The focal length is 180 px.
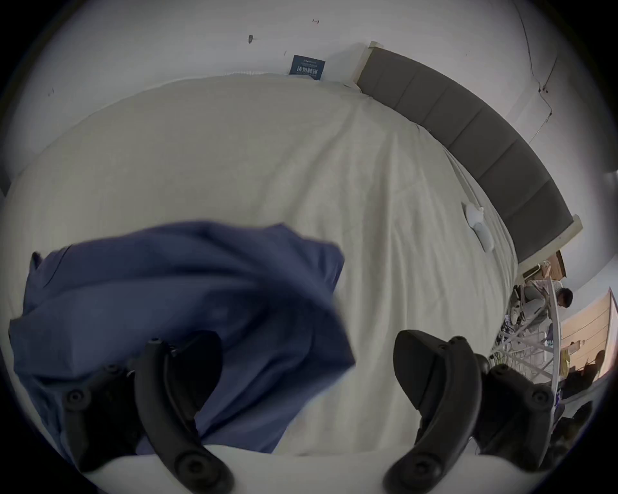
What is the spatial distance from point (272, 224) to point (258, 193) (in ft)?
0.14

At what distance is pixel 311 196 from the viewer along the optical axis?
0.688 feet

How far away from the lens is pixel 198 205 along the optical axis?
6.31 inches

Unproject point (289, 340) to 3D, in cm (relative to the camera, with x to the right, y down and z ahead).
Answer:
(-1.5, 7.3, 13.2)

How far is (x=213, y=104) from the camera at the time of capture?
26.7cm

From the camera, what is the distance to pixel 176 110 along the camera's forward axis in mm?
233

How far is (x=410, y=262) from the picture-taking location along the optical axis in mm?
214

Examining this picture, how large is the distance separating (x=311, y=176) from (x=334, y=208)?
0.05m

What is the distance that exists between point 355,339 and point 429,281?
14.2cm

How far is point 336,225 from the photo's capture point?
20.2 centimetres

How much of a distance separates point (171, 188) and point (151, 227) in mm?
52

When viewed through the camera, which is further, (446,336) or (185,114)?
(185,114)

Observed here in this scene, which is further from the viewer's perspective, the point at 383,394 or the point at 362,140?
the point at 362,140

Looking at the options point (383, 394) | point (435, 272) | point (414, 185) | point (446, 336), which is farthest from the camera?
point (414, 185)

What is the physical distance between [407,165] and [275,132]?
291mm

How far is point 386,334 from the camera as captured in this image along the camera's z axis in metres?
0.16

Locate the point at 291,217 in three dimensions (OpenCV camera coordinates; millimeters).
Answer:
(-18, -31, 188)

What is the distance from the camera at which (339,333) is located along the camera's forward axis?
0.14 metres

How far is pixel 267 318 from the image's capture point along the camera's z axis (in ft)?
0.45

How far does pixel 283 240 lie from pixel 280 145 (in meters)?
0.17

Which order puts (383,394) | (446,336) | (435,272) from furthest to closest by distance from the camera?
(435,272), (446,336), (383,394)

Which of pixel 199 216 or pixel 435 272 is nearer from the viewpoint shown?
pixel 199 216

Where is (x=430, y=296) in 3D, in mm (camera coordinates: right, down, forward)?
(159, 64, 201)
